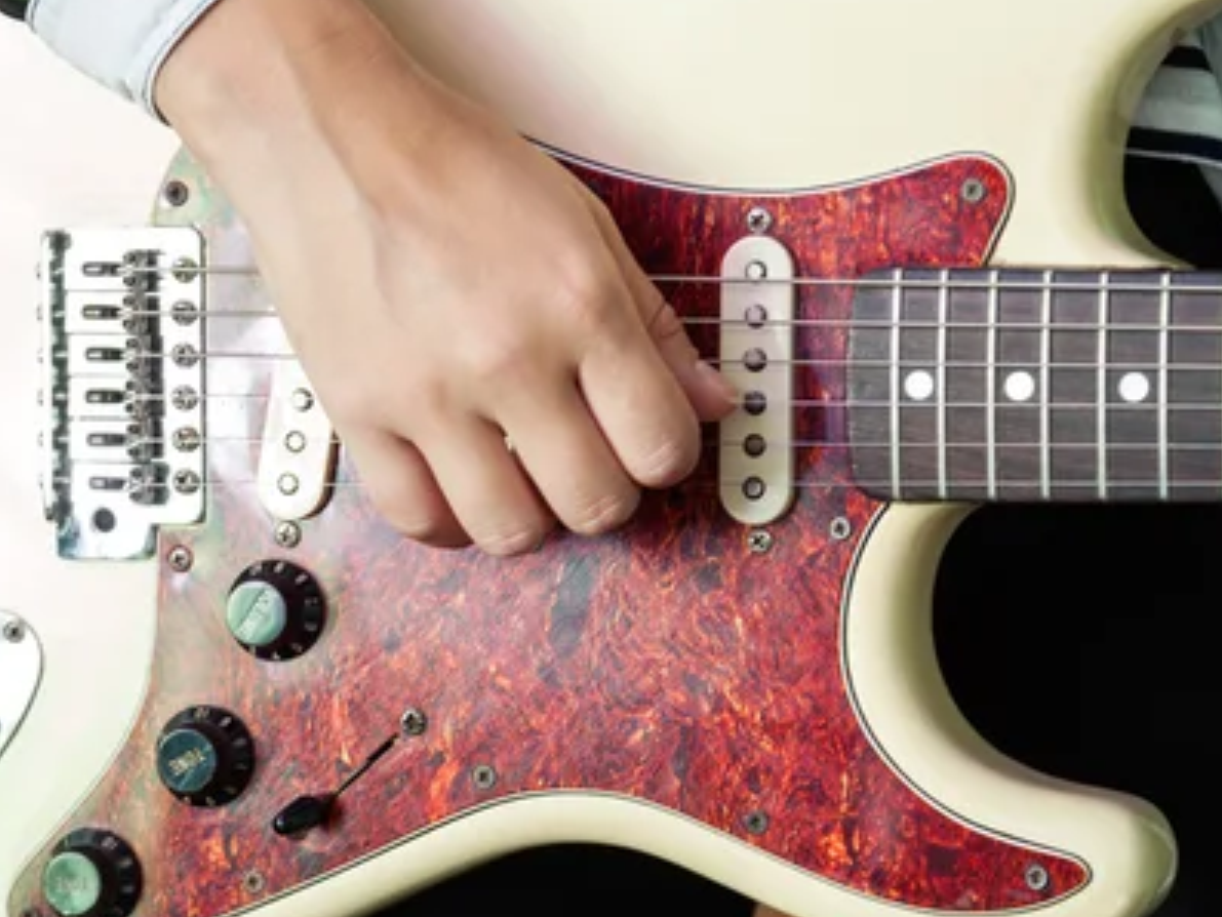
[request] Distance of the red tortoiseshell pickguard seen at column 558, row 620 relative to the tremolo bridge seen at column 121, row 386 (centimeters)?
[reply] A straight line from the tremolo bridge seen at column 121, row 386 to the red tortoiseshell pickguard seen at column 558, row 620 would be 12.6 cm long.
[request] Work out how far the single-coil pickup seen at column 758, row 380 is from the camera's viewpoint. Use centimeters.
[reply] The single-coil pickup seen at column 758, row 380 has a depth from the camera of 83.6 cm.
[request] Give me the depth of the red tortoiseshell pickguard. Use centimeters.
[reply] The estimated depth of the red tortoiseshell pickguard from the camera is 85.0 cm.
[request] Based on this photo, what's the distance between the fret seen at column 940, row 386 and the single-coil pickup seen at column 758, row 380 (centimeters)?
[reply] The segment joining the fret seen at column 940, row 386 and the single-coil pickup seen at column 758, row 380 has a length of 4.5 cm.
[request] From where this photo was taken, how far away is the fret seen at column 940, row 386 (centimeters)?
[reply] The distance between the lens and the fret seen at column 940, row 386 is 81.7 cm.
